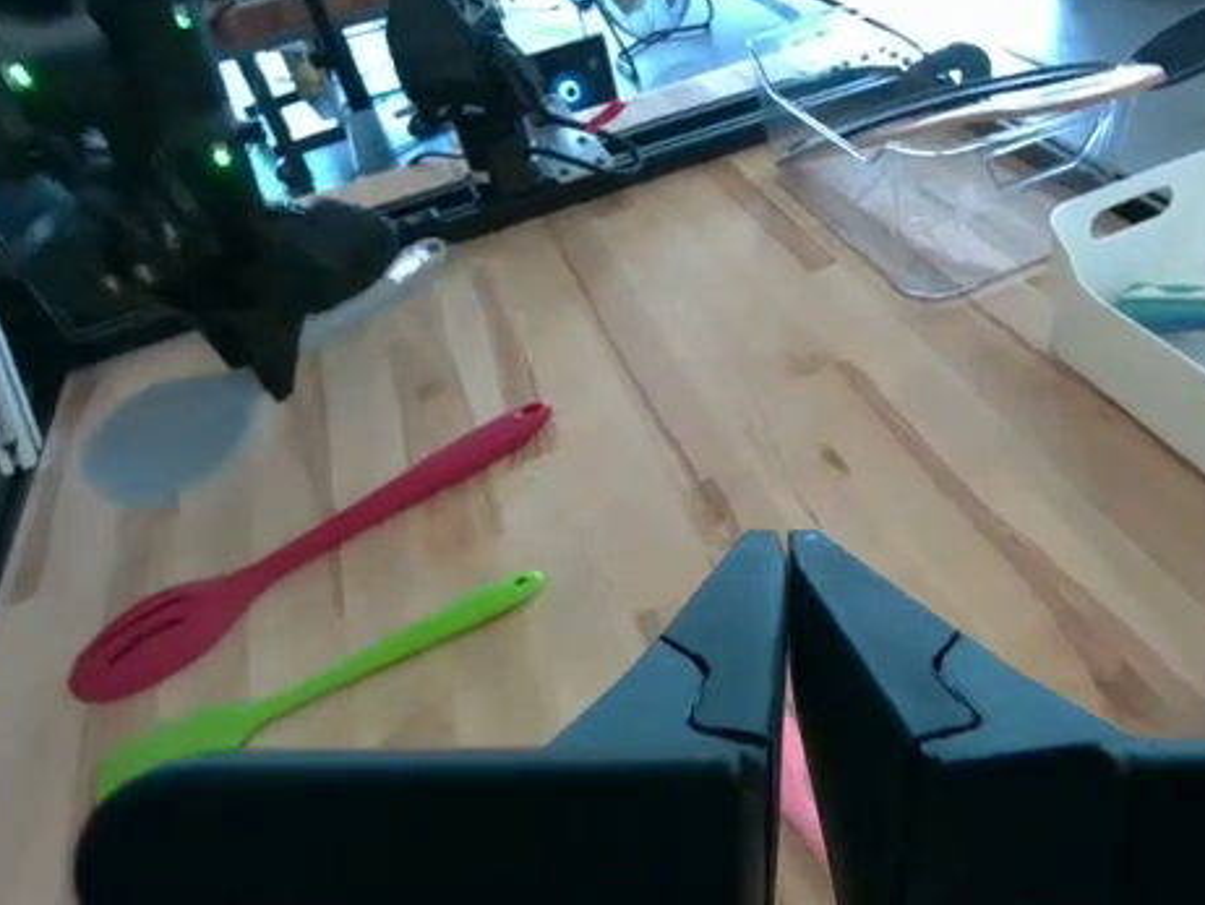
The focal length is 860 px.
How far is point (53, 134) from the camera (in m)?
0.34
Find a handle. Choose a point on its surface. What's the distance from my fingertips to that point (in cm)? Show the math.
Where the fingertips would meet: at (801, 576), depth ≈ 10.9 cm
Handle: at (489, 603), depth ≈ 40.7 cm
Forward = object depth - fingertip depth = 40.7 - 10.9 = 29.8 cm
Right of the fingertips ≈ -12.0 cm
Down from the fingertips ≈ 6.4 cm
Total distance = sqrt(forward^2 + right^2 + down^2) = sqrt(29.8^2 + (-12.0)^2 + 6.4^2) = 32.8 cm
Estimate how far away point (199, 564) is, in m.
0.46
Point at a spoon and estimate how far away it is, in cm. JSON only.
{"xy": [168, 629], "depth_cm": 42.3}
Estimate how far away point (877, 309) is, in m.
0.54
